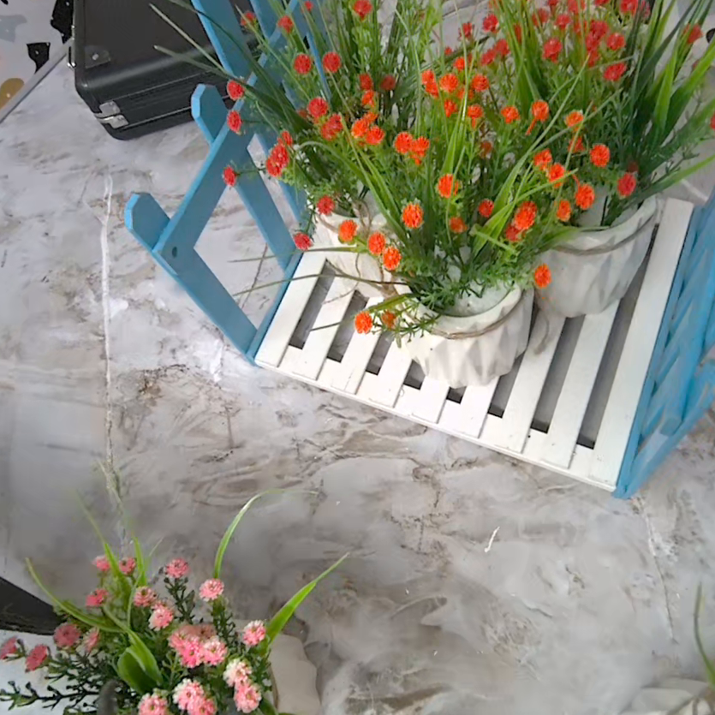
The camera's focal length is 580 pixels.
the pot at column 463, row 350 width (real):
3.1 in
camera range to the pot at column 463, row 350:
14.0 in
